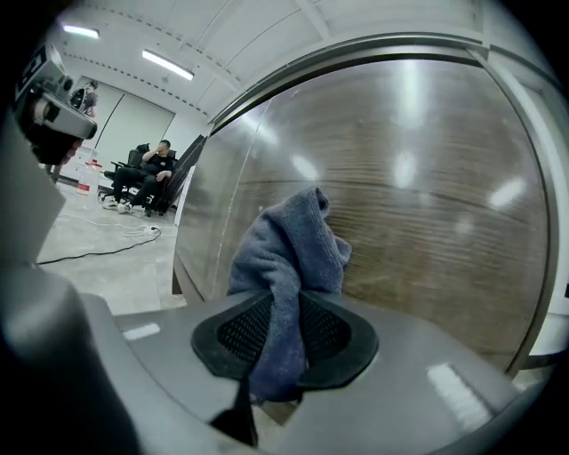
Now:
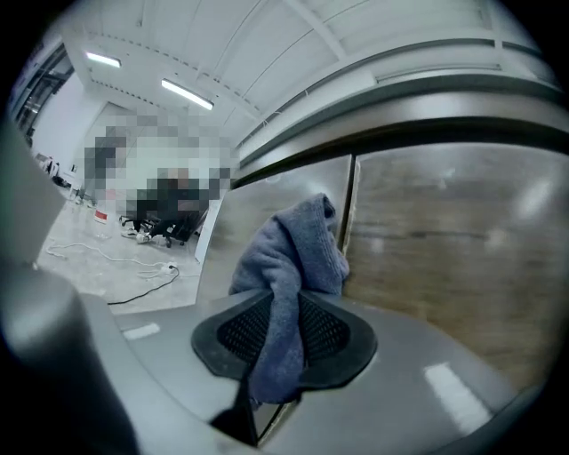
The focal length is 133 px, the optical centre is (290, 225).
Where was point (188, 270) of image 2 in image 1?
[169, 232]
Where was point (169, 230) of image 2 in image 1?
[148, 201]
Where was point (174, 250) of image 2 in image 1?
[154, 218]
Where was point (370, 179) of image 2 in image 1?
[272, 104]
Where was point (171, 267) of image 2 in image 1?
[153, 229]
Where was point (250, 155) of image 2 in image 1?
[226, 111]
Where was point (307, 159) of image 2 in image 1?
[256, 105]
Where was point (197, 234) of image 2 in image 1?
[175, 207]
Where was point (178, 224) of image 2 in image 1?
[156, 195]
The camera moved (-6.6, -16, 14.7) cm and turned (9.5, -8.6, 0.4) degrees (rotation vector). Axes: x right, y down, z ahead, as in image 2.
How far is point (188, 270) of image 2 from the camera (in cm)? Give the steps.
In image 1: (169, 232)
Lens distortion: too large to triangulate
Estimated depth ≈ 106.3 cm
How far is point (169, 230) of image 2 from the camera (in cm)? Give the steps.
In image 1: (148, 201)
Lens distortion: too large to triangulate
Estimated depth ≈ 163.1 cm
